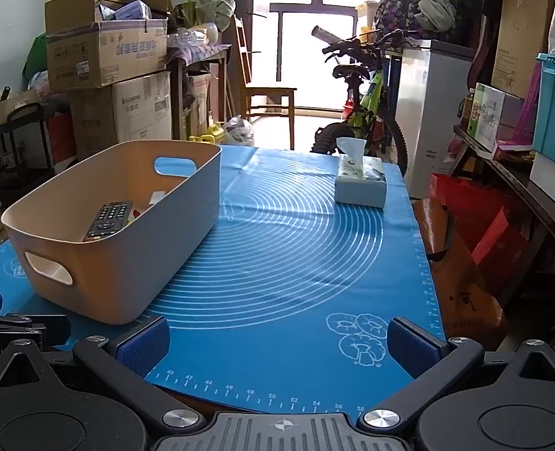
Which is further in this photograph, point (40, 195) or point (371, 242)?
point (371, 242)

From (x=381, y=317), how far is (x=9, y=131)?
1229mm

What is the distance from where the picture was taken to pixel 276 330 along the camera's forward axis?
0.336 meters

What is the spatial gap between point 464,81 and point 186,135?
4.723 ft

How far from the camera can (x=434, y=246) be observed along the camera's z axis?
75.1 cm

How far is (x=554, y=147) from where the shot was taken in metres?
0.617

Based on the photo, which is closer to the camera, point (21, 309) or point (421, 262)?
point (21, 309)

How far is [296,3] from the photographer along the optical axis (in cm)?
272.6

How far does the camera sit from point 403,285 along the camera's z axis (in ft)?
1.315

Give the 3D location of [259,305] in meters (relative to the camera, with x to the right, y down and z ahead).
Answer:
(-0.020, 0.087, 0.368)

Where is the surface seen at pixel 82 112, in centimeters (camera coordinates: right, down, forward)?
(-73.5, -43.3, 109.2)

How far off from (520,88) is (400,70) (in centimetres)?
119.9

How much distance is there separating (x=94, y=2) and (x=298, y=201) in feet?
3.083

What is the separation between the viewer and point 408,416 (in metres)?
0.057

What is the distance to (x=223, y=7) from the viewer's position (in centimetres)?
172.8

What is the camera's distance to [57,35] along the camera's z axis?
2.839ft

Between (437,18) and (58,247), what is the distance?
2.104 metres

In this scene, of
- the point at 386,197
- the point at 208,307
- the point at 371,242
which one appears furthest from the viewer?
the point at 386,197

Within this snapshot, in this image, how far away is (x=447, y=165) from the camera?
135.9 centimetres

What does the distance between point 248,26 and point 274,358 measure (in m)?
2.502

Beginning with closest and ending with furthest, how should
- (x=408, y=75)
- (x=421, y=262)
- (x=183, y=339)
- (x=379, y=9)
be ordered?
(x=183, y=339), (x=421, y=262), (x=408, y=75), (x=379, y=9)

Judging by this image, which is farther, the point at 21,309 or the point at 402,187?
the point at 402,187

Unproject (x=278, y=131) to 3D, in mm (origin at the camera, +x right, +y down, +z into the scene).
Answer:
(7, -713, 2535)
